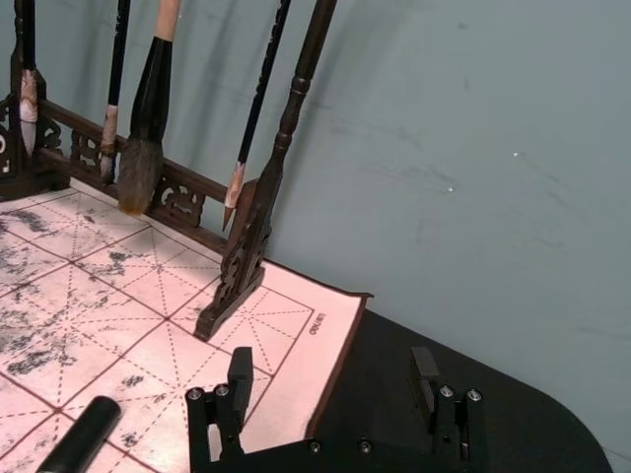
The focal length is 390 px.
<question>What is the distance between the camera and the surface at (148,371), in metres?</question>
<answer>0.266</answer>
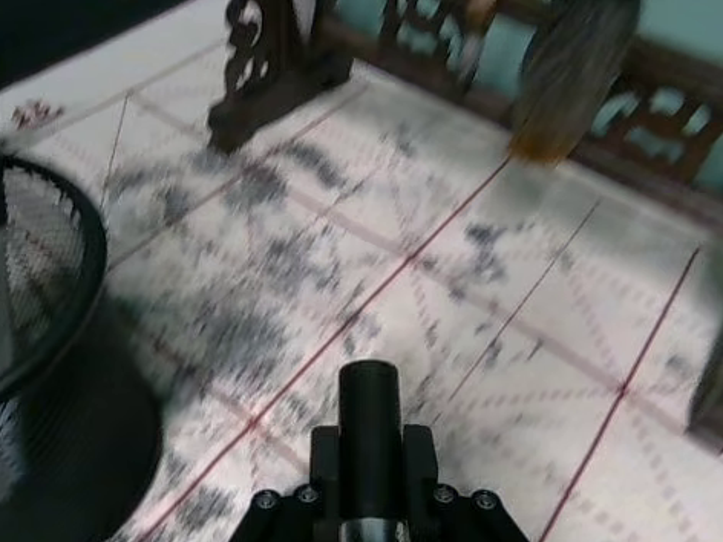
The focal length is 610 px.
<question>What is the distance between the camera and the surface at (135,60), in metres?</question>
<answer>0.319</answer>
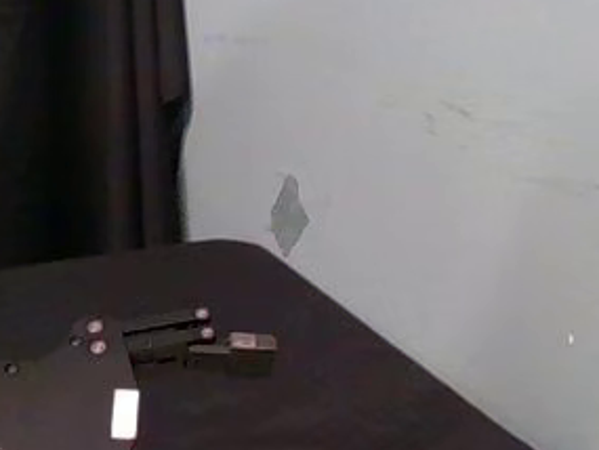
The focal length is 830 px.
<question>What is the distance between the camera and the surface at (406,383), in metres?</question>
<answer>0.546</answer>
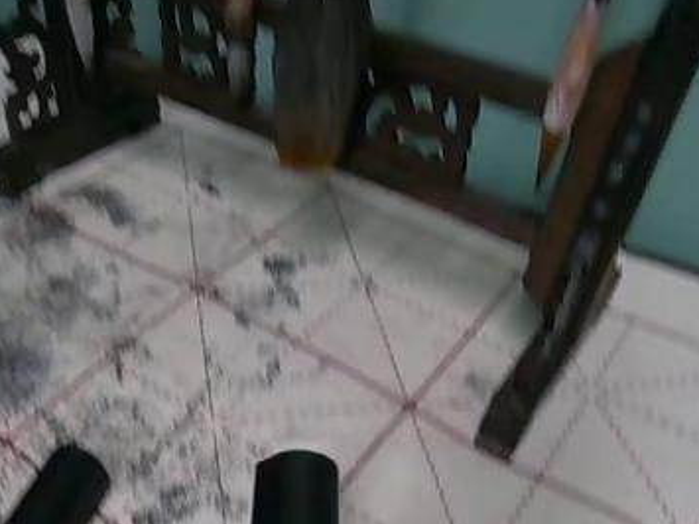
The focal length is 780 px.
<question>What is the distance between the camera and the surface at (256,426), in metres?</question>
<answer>0.261</answer>
